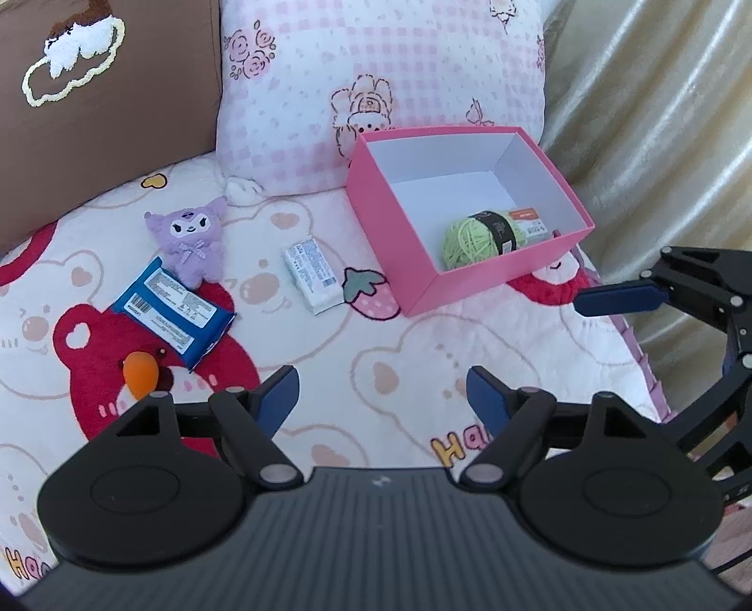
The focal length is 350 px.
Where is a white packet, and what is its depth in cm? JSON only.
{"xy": [313, 268], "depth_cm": 39.9}
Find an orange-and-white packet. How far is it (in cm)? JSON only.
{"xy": [529, 221], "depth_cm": 50.1}
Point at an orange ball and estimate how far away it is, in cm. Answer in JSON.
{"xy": [140, 374], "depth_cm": 28.5}
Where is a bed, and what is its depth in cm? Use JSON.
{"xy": [404, 339], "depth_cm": 40.4}
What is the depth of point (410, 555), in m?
0.039
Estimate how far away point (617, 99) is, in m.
0.610
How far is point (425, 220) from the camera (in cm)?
49.3
